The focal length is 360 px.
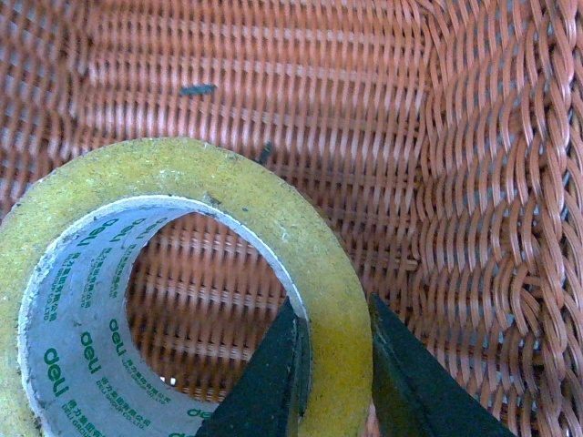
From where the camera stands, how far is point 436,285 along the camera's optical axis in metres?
0.156

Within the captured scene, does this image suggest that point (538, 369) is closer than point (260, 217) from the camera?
No

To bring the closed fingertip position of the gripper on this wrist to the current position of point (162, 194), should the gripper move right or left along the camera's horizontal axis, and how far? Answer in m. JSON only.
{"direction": "left", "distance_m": 0.039}

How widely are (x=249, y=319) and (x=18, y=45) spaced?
15.2cm

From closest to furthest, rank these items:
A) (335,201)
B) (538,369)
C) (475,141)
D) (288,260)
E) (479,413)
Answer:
(479,413), (288,260), (538,369), (475,141), (335,201)

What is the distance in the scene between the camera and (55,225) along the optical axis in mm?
89

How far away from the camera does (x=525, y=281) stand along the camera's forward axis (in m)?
0.121

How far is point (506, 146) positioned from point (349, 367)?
10.2cm

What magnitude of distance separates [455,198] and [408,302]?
0.167ft

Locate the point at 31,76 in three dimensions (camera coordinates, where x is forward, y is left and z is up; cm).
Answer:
(15.6, 11.3, 6.4)

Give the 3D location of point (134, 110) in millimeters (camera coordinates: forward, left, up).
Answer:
(175, 76, 54)

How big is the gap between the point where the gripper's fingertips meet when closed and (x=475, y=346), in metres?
0.074

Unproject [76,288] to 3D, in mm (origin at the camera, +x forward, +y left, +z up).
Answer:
(110, 65, -20)

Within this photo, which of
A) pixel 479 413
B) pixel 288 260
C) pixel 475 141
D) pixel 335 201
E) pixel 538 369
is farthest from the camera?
pixel 335 201

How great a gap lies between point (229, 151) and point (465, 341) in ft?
0.379

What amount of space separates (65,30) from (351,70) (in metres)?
0.137

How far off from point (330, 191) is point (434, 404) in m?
0.117

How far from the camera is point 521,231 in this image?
0.124m

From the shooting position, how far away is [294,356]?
0.077m

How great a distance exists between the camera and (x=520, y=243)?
0.124m

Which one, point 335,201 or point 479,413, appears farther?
point 335,201

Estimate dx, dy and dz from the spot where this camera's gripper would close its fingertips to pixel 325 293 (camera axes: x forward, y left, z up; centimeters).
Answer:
(-1.3, 0.0, 0.6)

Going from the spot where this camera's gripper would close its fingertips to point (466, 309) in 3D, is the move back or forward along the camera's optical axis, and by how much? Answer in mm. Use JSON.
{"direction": "forward", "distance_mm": 39}

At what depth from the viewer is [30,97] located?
0.510ft

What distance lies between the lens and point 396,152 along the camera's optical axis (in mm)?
173

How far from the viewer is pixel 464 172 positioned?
0.497ft
